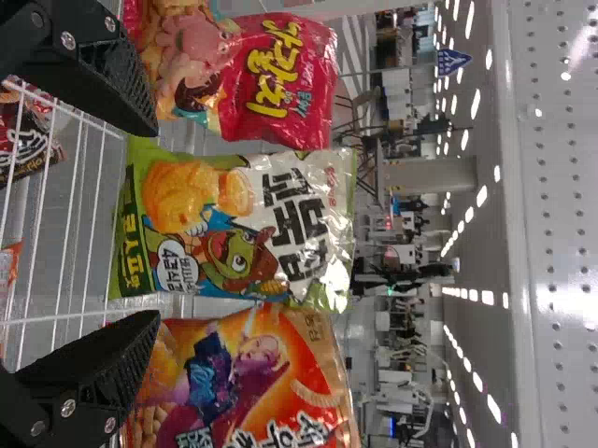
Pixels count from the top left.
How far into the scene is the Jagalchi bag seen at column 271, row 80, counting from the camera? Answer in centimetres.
37 centimetres
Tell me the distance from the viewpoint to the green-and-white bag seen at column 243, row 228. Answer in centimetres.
32 centimetres
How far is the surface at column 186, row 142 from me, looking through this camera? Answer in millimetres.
443 millimetres
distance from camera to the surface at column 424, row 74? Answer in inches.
212 inches
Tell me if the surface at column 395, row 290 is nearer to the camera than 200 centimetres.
Nope
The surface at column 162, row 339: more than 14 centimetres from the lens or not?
Yep
